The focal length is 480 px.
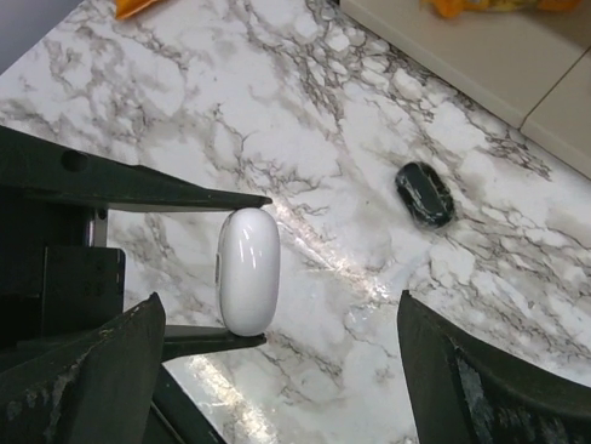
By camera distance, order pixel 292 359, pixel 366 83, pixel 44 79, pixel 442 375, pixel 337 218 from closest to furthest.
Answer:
pixel 442 375, pixel 292 359, pixel 337 218, pixel 366 83, pixel 44 79

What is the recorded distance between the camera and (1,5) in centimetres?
56.9

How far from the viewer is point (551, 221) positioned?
0.425 meters

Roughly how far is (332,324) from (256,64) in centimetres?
29.3

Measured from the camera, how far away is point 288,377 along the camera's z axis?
421mm

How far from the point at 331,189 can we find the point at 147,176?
0.975 feet

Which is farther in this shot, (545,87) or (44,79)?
(44,79)

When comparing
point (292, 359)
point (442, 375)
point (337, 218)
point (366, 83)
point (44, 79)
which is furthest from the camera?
point (44, 79)

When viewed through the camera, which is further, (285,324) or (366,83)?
(366,83)

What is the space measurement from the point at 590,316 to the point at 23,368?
0.432 m

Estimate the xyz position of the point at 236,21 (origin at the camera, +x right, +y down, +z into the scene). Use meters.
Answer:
(-0.067, -0.228, 0.553)

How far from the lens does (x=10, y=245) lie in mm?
179

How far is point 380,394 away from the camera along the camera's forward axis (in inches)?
15.88

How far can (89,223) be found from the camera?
0.226 m

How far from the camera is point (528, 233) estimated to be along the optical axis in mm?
425

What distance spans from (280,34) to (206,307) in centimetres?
30.9

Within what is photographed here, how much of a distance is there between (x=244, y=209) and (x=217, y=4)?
44.6 centimetres

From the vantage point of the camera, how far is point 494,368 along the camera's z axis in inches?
3.37

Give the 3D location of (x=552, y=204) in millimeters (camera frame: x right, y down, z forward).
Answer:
(234, -16, 429)

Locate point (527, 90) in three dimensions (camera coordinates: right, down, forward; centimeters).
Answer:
(21.4, -12.1, 44.0)

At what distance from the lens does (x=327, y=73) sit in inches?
20.12

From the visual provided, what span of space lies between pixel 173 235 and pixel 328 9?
301mm

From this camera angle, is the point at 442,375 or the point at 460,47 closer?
the point at 442,375
